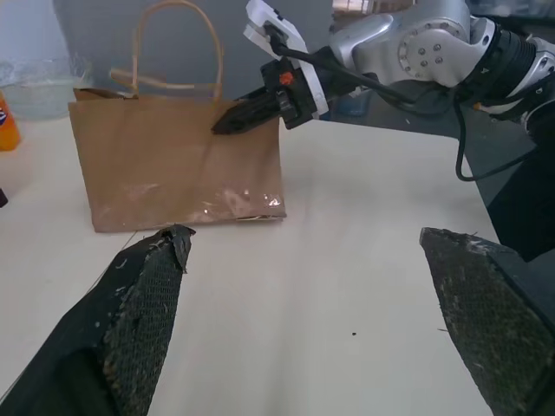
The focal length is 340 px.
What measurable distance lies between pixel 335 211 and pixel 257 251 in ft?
0.361

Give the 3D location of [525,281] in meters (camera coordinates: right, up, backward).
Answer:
(0.048, -0.014, -0.065)

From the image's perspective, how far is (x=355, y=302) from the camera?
30.2 cm

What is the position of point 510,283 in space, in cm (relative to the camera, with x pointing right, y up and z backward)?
(4.5, -1.4, -6.6)

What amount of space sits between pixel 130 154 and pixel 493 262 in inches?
13.25

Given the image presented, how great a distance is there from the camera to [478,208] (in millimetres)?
422

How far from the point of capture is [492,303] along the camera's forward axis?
69 mm

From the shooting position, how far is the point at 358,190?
0.435m

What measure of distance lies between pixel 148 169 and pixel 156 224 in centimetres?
5.8

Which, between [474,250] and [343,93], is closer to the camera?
[474,250]

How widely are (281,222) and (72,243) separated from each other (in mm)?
214

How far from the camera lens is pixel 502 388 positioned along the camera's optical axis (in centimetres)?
6.7

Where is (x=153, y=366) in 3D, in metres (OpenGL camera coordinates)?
(-0.027, -0.033, -0.073)

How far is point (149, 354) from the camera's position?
7.1cm

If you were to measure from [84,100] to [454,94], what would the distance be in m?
0.343

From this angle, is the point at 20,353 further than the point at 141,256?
Yes

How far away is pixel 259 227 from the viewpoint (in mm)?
370

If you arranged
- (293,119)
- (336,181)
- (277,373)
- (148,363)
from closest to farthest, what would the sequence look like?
(148,363)
(277,373)
(293,119)
(336,181)

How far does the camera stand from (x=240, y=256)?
13.25 inches

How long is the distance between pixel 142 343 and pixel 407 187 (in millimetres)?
429

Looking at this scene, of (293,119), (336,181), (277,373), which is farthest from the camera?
(336,181)

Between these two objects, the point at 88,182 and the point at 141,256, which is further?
the point at 88,182

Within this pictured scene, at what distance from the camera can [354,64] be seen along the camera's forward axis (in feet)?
0.987
